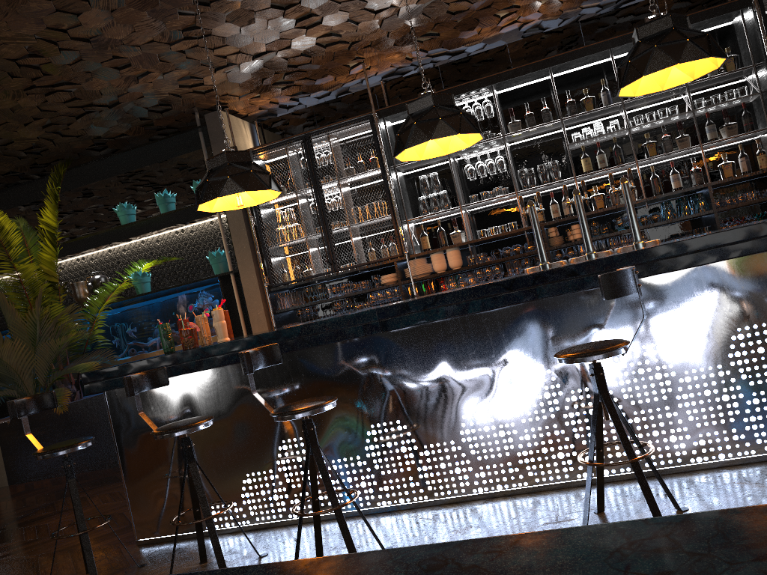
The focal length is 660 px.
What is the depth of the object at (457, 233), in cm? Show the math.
Opposite edges: (452, 218), (460, 243)
Physical size: about 26.9 cm
Size in pixels = sqrt((460 - 452)^2 + (243 - 218)^2) = 26 px
Depth = focal length * physical size / size in pixels = 660 * 26.9 / 26 = 682.8 cm
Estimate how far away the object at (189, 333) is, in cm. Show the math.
Opposite edges: (180, 321), (184, 350)
Physical size: about 19.0 cm
Size in pixels = sqrt((184 - 180)^2 + (350 - 321)^2) = 29 px
Depth = focal length * physical size / size in pixels = 660 * 19.0 / 29 = 432.4 cm
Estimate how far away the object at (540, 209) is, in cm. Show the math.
Opposite edges: (537, 191), (543, 222)
Physical size: about 31.0 cm
Size in pixels = sqrt((543 - 537)^2 + (222 - 191)^2) = 32 px
Depth = focal length * physical size / size in pixels = 660 * 31.0 / 32 = 639.4 cm
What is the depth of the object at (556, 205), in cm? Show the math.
Opposite edges: (551, 192), (557, 218)
Physical size: about 26.5 cm
Size in pixels = sqrt((557 - 551)^2 + (218 - 192)^2) = 27 px
Depth = focal length * physical size / size in pixels = 660 * 26.5 / 27 = 647.8 cm
